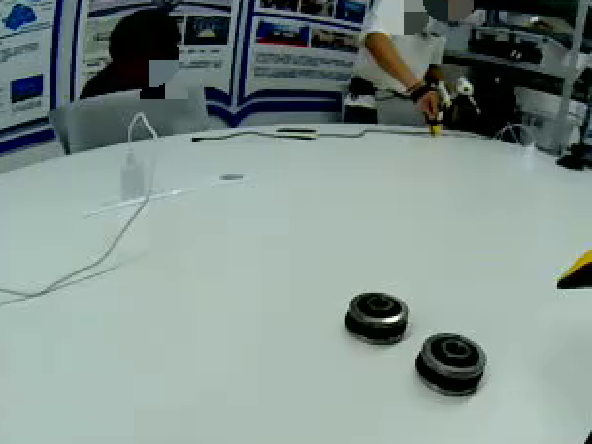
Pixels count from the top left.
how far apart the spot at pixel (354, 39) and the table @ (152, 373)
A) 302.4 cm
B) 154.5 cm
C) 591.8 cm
A
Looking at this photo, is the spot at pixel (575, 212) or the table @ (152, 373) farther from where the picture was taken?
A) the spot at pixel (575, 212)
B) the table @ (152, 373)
A
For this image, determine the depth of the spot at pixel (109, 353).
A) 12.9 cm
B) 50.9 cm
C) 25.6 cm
C
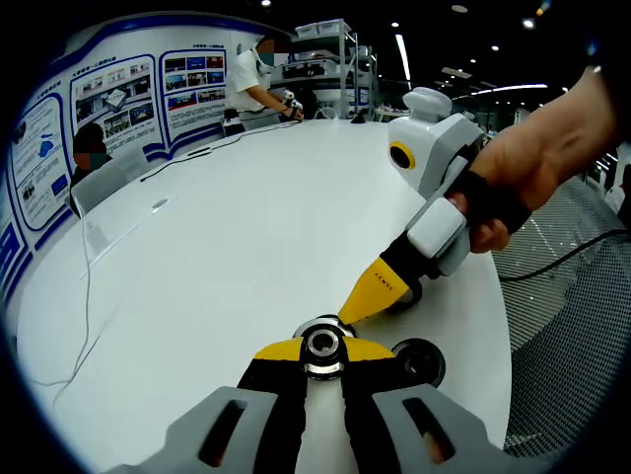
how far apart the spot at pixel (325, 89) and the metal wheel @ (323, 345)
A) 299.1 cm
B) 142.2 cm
A
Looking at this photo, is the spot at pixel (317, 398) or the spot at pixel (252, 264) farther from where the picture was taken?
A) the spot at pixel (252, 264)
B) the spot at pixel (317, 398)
A
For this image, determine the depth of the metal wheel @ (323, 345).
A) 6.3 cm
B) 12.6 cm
B
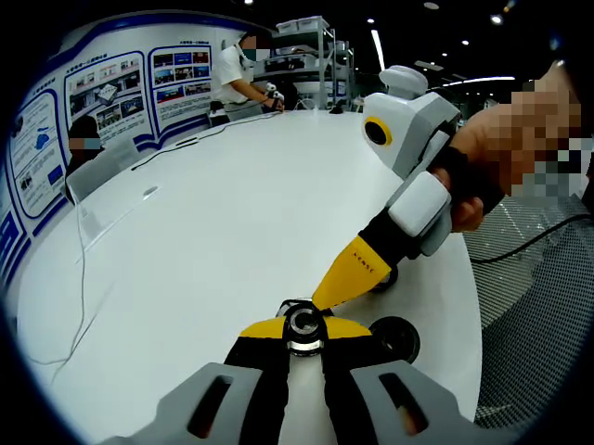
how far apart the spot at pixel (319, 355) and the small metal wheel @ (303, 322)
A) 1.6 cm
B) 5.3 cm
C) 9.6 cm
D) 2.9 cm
D
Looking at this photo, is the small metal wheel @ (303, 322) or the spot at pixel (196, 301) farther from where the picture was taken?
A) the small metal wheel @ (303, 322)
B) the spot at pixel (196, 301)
B
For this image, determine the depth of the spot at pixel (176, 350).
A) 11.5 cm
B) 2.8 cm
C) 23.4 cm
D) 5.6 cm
A
